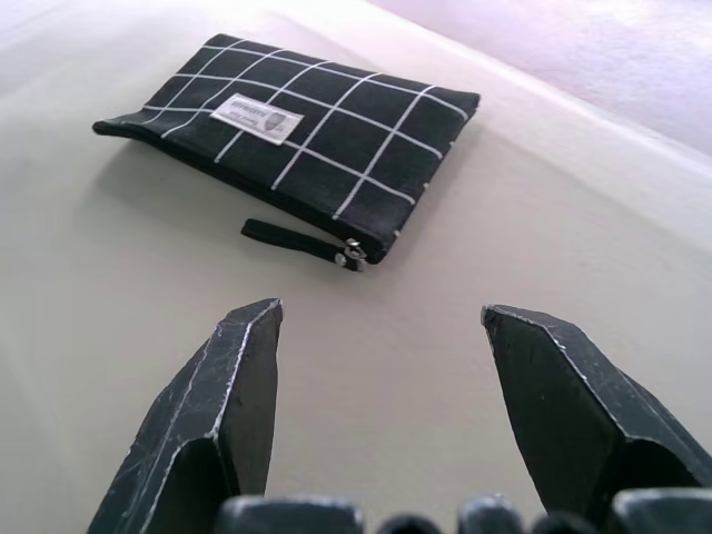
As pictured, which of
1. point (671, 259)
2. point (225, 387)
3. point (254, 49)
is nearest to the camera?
point (225, 387)

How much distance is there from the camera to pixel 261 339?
77 millimetres

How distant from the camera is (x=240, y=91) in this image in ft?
0.903

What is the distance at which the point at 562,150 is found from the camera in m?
0.253

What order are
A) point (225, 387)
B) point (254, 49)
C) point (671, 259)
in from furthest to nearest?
point (254, 49) → point (671, 259) → point (225, 387)

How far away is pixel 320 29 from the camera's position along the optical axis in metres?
0.353

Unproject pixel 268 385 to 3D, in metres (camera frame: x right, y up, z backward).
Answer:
(-0.015, -0.021, -0.078)

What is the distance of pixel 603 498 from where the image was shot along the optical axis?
60mm

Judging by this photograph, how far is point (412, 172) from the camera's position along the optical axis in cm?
22.9

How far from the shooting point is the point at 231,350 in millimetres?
69

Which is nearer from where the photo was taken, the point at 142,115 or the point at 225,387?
the point at 225,387

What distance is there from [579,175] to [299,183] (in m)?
0.154

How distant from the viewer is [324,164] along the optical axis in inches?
9.27

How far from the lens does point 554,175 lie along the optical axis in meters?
0.242

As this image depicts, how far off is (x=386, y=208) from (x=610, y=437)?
168mm

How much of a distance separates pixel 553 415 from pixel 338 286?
0.489ft

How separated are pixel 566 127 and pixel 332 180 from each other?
152 millimetres

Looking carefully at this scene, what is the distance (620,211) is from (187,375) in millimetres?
233

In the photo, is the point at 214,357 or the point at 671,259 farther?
the point at 671,259

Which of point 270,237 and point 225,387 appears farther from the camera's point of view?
point 270,237

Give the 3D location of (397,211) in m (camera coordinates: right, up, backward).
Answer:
(0.023, 0.027, -0.216)

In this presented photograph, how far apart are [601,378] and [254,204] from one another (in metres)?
0.215

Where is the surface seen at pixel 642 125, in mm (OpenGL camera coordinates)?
(177, 86, -263)
